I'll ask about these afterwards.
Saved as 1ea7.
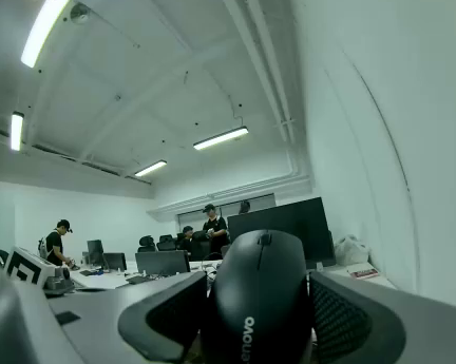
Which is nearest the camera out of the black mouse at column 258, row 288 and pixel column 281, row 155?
The black mouse at column 258, row 288

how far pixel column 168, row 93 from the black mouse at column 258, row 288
Approx. 3.10 metres

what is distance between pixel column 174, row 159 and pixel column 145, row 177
Approx. 1.58 metres

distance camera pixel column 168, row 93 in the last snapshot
Approx. 2.55 metres

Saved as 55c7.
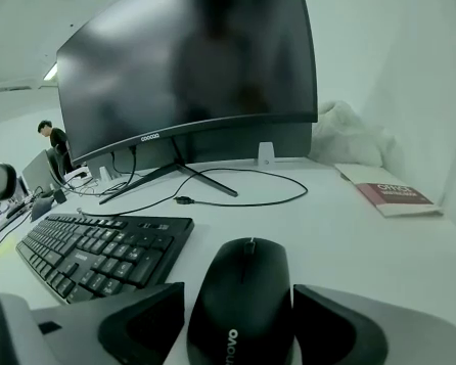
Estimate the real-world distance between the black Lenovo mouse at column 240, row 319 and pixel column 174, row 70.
Approx. 0.34 metres

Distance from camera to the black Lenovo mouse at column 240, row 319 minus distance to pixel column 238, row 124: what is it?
Approx. -0.19 metres

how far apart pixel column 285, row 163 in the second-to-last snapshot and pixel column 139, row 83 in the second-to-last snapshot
Approx. 3.16 metres

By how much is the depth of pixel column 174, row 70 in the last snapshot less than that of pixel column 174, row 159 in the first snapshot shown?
4.33 metres

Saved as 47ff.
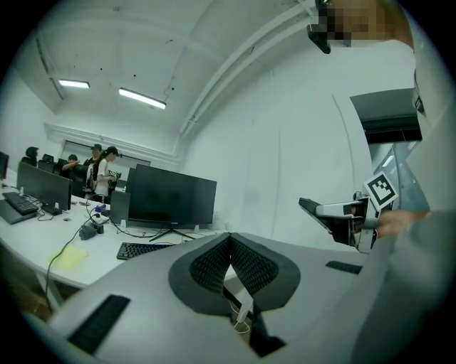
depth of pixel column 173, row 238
Approx. 0.64 metres

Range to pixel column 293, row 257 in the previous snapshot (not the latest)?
Approx. 0.12 metres

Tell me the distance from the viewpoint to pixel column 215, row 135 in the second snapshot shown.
Approx. 0.38 metres

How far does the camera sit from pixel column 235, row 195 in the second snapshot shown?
Approx. 0.24 metres

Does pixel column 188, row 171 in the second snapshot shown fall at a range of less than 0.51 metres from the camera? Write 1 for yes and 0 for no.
1

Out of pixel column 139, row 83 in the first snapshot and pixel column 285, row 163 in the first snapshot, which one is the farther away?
Pixel column 285, row 163 in the first snapshot

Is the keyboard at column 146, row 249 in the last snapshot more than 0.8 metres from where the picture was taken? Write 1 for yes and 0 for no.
0

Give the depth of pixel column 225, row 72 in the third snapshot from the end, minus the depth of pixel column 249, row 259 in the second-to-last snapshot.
2.16 metres

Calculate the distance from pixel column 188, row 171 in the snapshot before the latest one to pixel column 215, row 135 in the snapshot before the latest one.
Approx. 0.11 metres

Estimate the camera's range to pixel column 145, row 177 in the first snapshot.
Approx. 5.33 metres

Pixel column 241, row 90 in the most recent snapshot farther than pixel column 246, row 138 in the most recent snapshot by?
Approx. 0.37 metres

